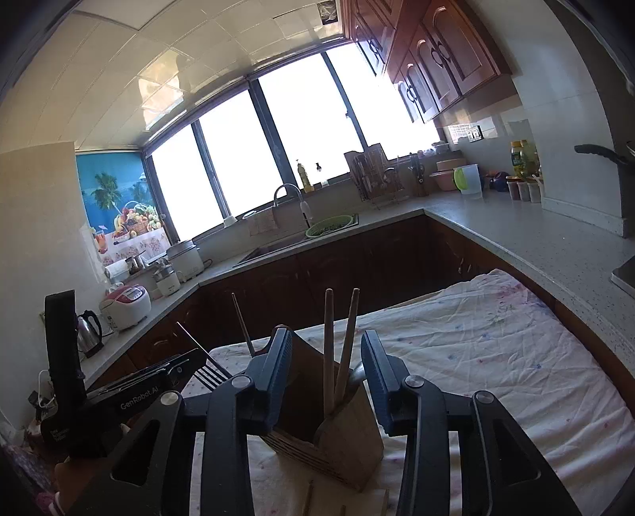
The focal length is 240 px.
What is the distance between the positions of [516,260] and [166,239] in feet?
8.513

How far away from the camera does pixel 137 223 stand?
1711 mm

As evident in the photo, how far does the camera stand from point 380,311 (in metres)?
0.523

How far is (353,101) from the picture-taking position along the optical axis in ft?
5.223

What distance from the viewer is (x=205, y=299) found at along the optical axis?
1489mm

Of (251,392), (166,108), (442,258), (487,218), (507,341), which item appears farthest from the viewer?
(166,108)

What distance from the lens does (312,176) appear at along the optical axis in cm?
174.9

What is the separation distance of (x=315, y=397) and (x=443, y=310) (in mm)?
320

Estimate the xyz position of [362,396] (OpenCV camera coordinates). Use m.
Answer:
(0.033, 0.103, 0.185)

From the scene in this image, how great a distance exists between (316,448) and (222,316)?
154.0cm

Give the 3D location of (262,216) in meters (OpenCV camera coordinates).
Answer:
(-0.458, -0.430, 1.806)

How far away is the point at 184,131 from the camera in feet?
5.867

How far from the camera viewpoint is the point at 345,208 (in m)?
1.685

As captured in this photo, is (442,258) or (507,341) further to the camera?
(442,258)

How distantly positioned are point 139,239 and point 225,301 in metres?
1.130

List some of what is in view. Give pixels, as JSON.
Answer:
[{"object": "fork", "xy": [210, 375]}]

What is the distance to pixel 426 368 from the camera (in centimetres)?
32.5

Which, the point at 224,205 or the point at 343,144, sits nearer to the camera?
the point at 343,144
